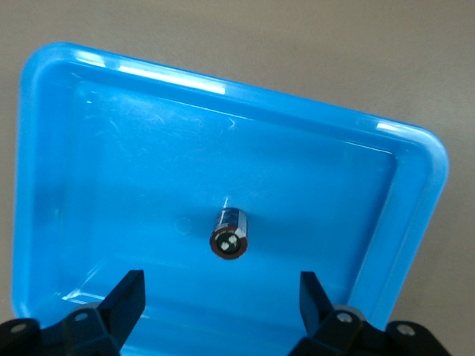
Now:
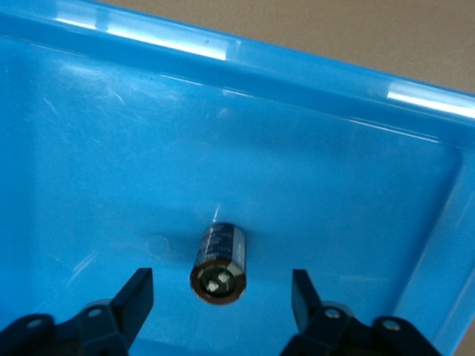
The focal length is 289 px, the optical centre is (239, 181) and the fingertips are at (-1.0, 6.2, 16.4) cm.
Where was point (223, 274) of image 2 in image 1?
[232, 237]
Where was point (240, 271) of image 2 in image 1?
[244, 235]
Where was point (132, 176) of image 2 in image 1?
[167, 174]
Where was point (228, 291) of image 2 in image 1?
[235, 250]
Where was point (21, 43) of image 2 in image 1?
[98, 84]
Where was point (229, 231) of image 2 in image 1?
[236, 212]
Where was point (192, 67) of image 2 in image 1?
[212, 101]
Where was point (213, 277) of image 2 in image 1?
[225, 239]
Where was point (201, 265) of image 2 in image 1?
[217, 231]
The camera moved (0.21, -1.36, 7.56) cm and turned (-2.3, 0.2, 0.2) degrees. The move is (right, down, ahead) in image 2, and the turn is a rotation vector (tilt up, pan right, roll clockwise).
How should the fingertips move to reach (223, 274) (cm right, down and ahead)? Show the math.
Match in image 1: (232, 237)
Lens distortion: small
Without the rotation = (232, 237) rotated by (2.3, -0.2, -0.2) degrees = (231, 225)
Parallax in y = 225 - 274 = -49 px
Pixels from centre = 225 - 181 = 44 px
Depth = (focal length · move down - pixels from centre · move ahead) / parallax = (289 · (-1.36) - 44 · 7.56) / (-49) = (-393.04 - 332.64) / (-49) = -725.68 / (-49) = 14.8 cm
Right of the camera = (x - centre x) · depth / focal length = (223 - 239) · 14.8 / 289 = -0.8 cm
Down from the camera = (y - centre y) · depth / focal length = (274 - 181) · 14.8 / 289 = 4.8 cm
From the fingertips = (right, down, depth) - fingertips = (-0.8, 4.8, 14.8) - (-1.0, 6.2, 16.4) = (0.2, -1.4, -1.6) cm
Between the fingers? maybe
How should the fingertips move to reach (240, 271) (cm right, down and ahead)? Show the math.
Match in image 1: (244, 235)
Lens distortion: small
Without the rotation = (244, 235) rotated by (2.3, -0.2, -0.2) degrees = (243, 223)
Parallax in y = 223 - 271 = -48 px
Pixels from centre = 223 - 181 = 42 px
Depth = (focal length · move down - pixels from centre · move ahead) / parallax = (289 · (-1.36) - 42 · 7.56) / (-48) = (-393.04 - 317.52) / (-48) = -710.56 / (-48) = 14.8 cm
Right of the camera = (x - centre x) · depth / focal length = (240 - 239) · 14.8 / 289 = 0.1 cm
Down from the camera = (y - centre y) · depth / focal length = (271 - 181) · 14.8 / 289 = 4.6 cm
From the fingertips = (right, down, depth) - fingertips = (0.1, 4.6, 14.8) - (-1.0, 6.2, 16.4) = (1.1, -1.6, -1.6) cm
Between the fingers? maybe
